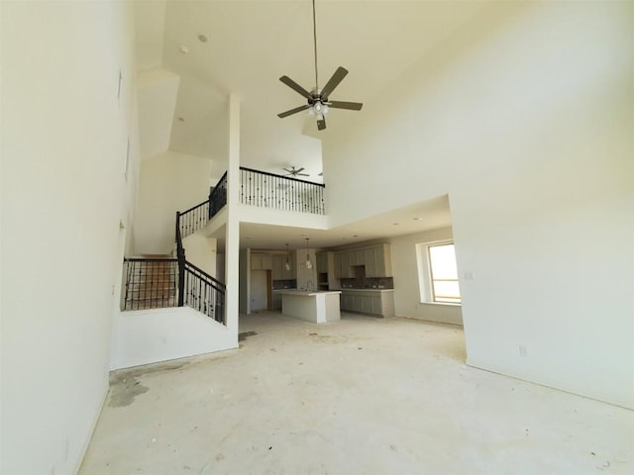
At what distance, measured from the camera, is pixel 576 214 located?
117 inches

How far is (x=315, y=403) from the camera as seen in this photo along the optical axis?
2834mm

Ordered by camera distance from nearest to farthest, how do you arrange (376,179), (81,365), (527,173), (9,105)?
1. (9,105)
2. (81,365)
3. (527,173)
4. (376,179)

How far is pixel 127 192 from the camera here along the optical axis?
4.68m

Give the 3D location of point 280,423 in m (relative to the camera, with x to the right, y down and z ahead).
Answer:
(-0.34, 1.72, 2.48)

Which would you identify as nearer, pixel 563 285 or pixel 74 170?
pixel 74 170

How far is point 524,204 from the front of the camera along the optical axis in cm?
336

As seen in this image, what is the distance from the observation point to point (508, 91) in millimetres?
3590

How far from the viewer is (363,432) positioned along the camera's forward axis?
2293mm

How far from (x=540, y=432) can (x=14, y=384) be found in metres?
3.47

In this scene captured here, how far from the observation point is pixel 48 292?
1.34 m

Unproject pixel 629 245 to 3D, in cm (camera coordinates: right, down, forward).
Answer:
(307, 8, 262)

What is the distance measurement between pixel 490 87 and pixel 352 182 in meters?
3.10

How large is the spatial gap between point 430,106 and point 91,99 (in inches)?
185

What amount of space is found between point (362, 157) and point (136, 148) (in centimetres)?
507

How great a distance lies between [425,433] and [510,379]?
1865 millimetres

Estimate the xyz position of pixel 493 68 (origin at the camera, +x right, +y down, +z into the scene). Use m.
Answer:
(2.50, -2.39, 3.77)

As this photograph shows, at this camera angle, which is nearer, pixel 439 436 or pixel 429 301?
pixel 439 436

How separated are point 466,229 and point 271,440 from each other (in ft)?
11.9

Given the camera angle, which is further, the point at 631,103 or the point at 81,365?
the point at 631,103

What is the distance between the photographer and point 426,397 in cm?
291

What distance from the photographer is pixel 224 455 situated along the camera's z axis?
81.0 inches

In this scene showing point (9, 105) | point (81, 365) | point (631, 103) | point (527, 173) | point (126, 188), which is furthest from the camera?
point (126, 188)
